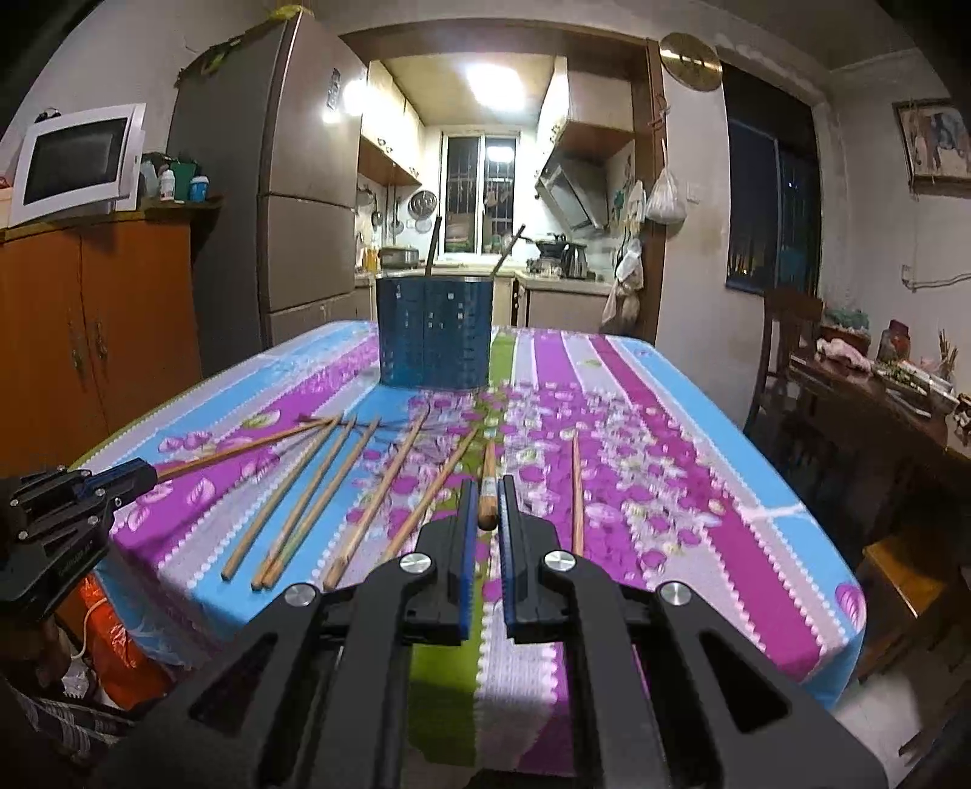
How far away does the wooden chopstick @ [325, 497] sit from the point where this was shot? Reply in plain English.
Looking through the camera, the wooden chopstick @ [325, 497] is about 25.4 centimeters away.
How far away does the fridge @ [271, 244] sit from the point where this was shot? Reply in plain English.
Looking through the camera, the fridge @ [271, 244] is about 85.7 centimeters away.
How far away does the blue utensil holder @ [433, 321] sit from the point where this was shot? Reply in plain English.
Looking through the camera, the blue utensil holder @ [433, 321] is about 43.6 centimeters away.
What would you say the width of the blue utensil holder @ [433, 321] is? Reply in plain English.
The blue utensil holder @ [433, 321] measures 14.3 centimeters across.
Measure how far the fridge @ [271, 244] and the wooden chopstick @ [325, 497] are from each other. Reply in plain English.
In the real scene, the fridge @ [271, 244] and the wooden chopstick @ [325, 497] are separated by 93.3 centimeters, point to point.
